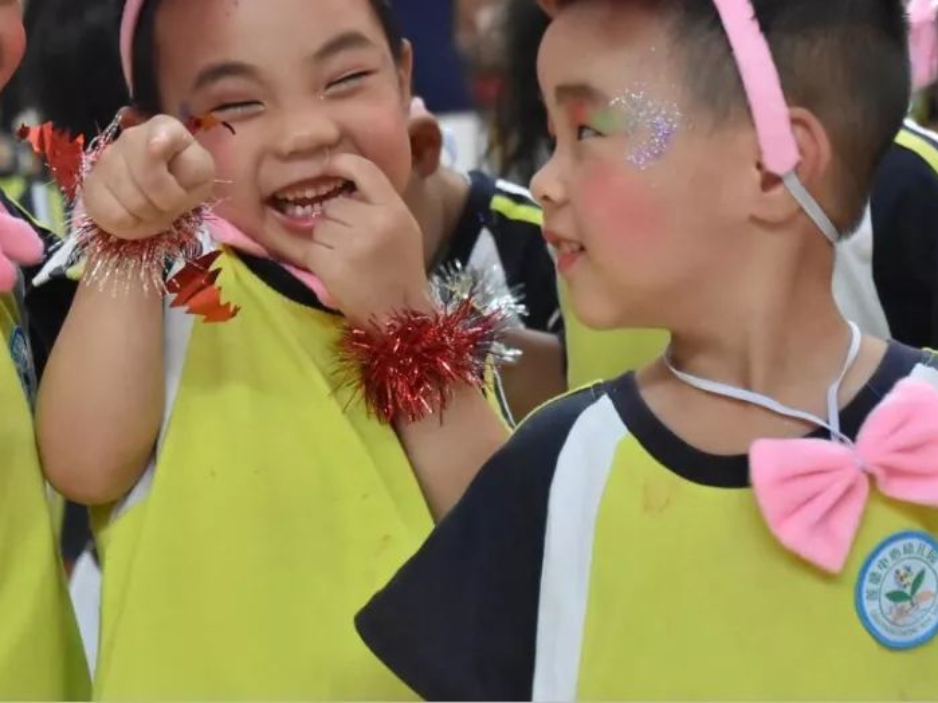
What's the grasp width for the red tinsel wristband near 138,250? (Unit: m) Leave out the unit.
0.08
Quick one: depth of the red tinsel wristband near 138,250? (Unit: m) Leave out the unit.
1.34
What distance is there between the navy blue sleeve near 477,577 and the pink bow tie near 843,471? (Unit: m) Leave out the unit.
0.18
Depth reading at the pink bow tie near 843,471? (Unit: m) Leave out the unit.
1.21
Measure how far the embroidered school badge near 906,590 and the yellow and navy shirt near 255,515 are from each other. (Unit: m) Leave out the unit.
0.34
